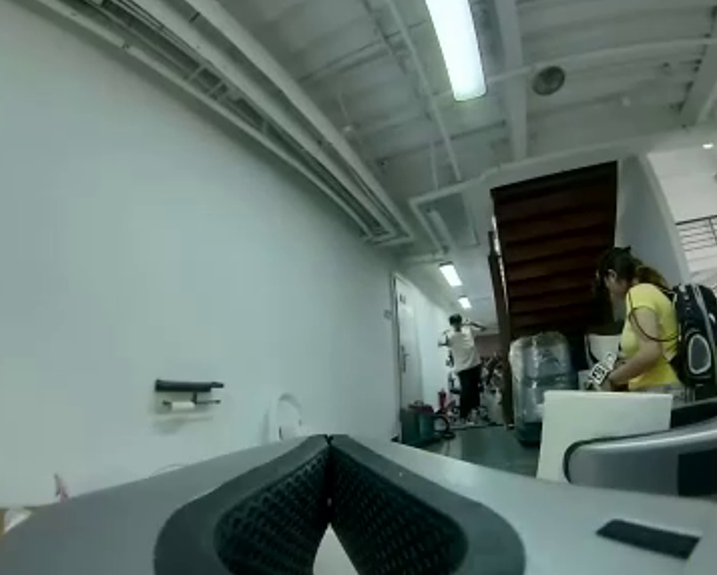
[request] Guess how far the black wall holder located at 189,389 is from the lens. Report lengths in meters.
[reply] 1.150 m
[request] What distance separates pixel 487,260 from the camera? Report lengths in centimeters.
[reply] 447.9 cm
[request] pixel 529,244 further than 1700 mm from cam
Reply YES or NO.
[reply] YES
